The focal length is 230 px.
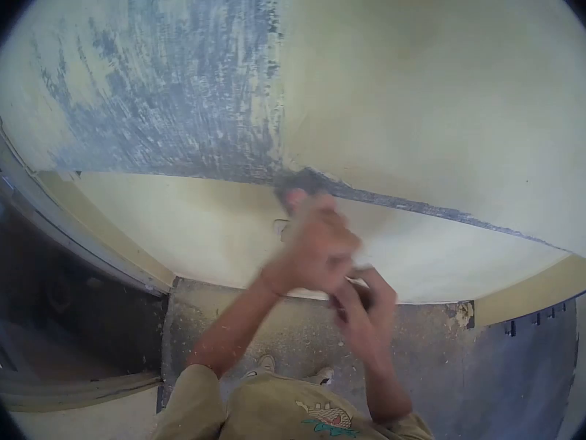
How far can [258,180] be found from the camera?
0.277 meters

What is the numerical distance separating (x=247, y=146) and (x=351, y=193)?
141 mm

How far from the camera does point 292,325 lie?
135.6 centimetres

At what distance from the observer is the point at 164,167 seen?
0.266 metres

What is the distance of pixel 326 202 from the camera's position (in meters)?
0.247

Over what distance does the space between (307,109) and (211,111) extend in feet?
0.296

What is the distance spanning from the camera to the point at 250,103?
0.178 meters

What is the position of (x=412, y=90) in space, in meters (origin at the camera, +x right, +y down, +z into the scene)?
(0.104, -0.115, 0.154)

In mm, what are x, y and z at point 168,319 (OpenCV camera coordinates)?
(-861, 676, 1272)

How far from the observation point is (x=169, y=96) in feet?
0.552

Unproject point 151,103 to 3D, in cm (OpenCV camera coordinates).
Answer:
(-14.3, -11.8, 17.2)

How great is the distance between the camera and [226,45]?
128 millimetres

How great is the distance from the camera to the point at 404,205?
280 millimetres

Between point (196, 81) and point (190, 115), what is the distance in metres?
0.042

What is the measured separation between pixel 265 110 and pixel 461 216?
316 millimetres

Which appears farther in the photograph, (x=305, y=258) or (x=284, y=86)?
(x=305, y=258)

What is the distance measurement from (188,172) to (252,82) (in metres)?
0.161

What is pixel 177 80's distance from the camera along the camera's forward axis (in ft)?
0.499

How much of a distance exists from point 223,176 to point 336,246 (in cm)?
16.4
